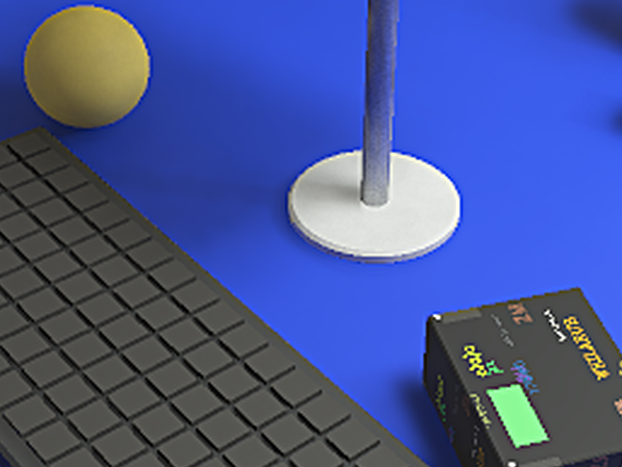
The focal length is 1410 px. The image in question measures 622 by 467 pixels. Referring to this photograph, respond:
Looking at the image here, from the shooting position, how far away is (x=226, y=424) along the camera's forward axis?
0.60 meters

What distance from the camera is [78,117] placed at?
77.1 centimetres

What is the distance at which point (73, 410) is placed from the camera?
2.007ft

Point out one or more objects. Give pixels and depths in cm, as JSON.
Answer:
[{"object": "keyboard", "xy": [206, 456], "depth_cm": 59.0}, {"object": "ball", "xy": [85, 66], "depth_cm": 75.4}, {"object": "box", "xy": [545, 414], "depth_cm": 57.2}]

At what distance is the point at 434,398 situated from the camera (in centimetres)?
62.9

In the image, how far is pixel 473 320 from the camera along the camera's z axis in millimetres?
616

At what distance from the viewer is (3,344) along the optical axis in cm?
64.0

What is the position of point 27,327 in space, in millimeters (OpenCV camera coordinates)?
(-126, 42, 652)

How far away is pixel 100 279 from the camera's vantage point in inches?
26.62

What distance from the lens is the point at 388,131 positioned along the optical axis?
0.71 metres

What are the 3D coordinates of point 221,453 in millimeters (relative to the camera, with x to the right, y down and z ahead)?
(-36, 90, 594)
